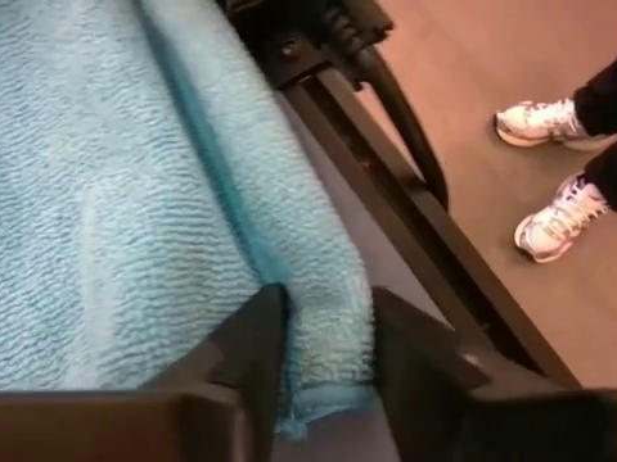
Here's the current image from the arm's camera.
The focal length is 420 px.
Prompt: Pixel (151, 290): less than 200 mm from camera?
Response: yep

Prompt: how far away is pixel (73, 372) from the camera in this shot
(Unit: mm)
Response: 92 mm

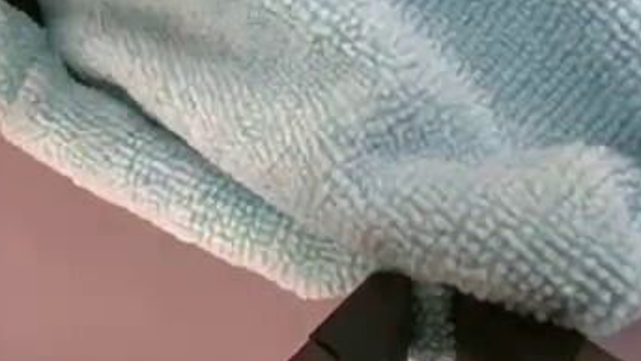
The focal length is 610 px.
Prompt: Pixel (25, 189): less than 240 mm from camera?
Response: yep

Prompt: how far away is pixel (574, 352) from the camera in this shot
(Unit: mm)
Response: 68 mm

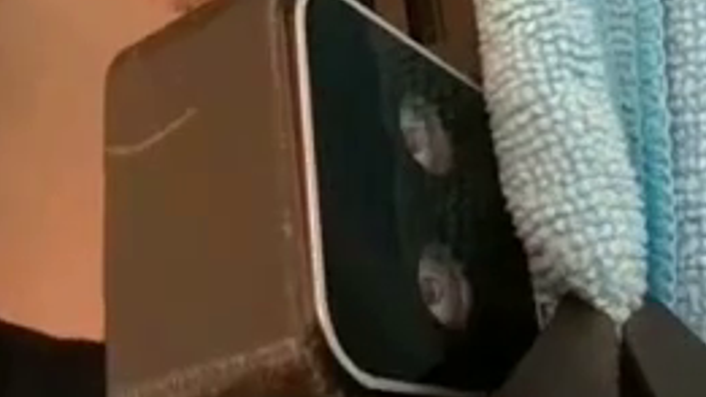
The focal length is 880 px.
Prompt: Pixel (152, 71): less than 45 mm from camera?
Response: nope

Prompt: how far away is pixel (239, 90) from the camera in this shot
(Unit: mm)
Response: 83 mm

